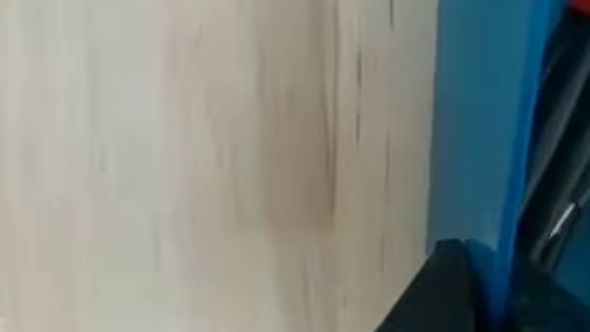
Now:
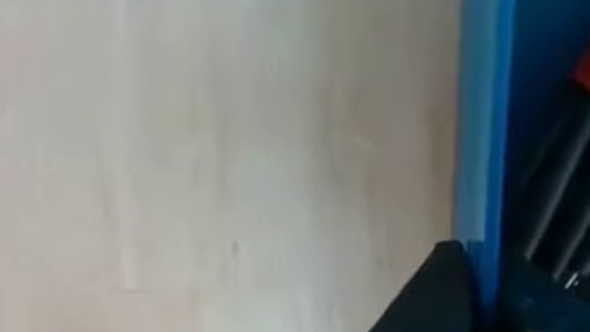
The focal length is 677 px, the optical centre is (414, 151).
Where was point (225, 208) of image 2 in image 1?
[85, 123]
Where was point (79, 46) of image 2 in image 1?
out of view
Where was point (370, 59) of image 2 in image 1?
[196, 8]
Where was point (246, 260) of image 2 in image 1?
[102, 165]
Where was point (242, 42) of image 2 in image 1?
out of view
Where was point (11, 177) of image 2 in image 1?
out of view
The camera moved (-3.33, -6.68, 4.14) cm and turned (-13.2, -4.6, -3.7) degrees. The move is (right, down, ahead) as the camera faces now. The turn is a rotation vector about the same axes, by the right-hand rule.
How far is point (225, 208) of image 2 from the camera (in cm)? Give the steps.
Match in image 1: (85, 123)
Lens distortion: small
Corrected for the turn = (85, 123) rotated by (13.2, 4.6, 3.7) degrees = (146, -54)
Disparity in y = -54 - 208 = -262 px
Pixels from centre = -54 - 151 = -205 px
Depth = (focal length * move down - pixels from centre * move ahead) / disparity = (677 * (-6.68) - (-205) * 4.14) / (-262) = (-4522.36 - (-848.7)) / (-262) = -3673.66 / (-262) = 14.0 cm
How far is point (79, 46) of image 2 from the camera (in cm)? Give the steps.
Match in image 1: out of view, so can't triangulate
Depth: about 13.0 cm
